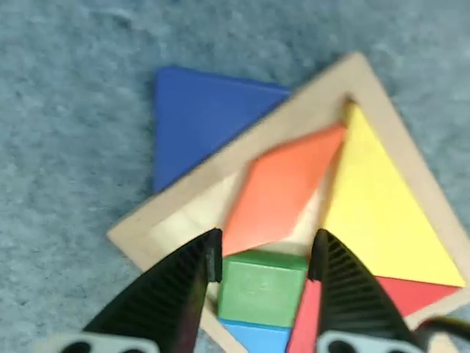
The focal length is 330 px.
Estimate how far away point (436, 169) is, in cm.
13.2
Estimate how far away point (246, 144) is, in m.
0.120
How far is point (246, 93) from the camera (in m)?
0.114
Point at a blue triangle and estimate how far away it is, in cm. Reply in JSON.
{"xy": [203, 109], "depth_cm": 11.6}
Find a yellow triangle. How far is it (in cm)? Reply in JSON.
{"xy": [376, 216], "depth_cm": 13.0}
